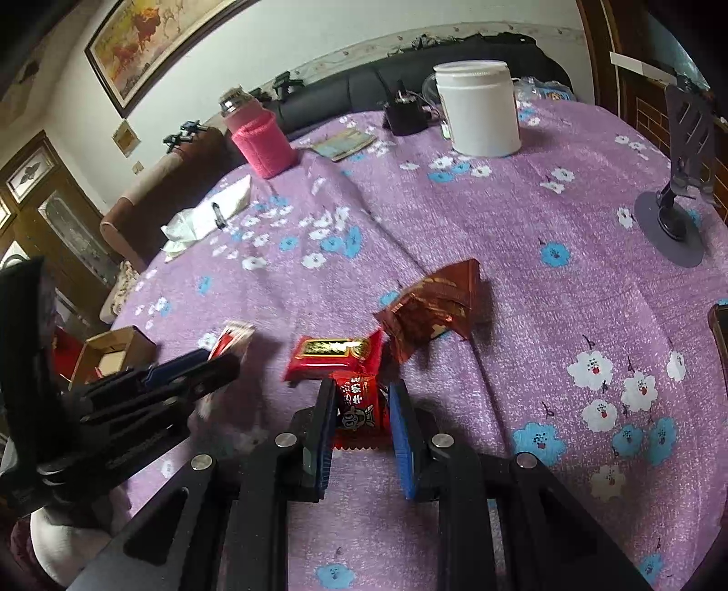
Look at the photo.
* **greater camera distance (pixel (311, 114), pixel (344, 392)):** pixel (311, 114)
* **more distant of pixel (506, 253) / pixel (431, 443):** pixel (506, 253)
* **depth at pixel (321, 466):** 7 cm
* **farther of pixel (489, 363) and pixel (291, 267):** pixel (291, 267)
